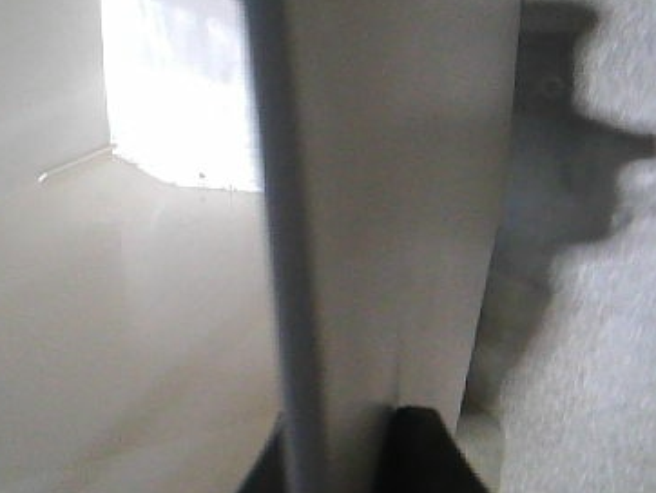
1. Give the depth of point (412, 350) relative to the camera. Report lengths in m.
It's about 0.150 m away.
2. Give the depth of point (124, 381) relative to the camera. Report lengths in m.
It's about 0.342 m away.
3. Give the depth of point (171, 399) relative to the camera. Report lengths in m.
It's about 0.337 m away.
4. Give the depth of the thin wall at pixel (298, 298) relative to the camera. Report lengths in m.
It's about 0.076 m away.
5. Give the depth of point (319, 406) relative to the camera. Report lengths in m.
It's about 0.090 m away.
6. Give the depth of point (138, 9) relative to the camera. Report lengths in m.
It's about 0.595 m away.
